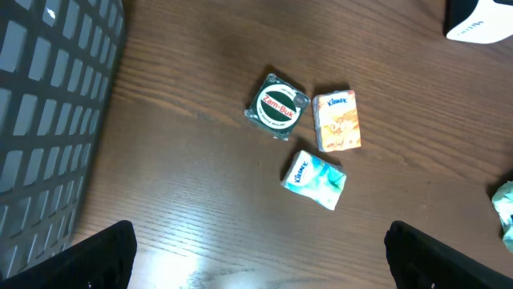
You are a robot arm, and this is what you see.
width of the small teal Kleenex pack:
4.8 centimeters
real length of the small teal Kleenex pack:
7.3 centimeters
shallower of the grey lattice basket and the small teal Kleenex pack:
The grey lattice basket
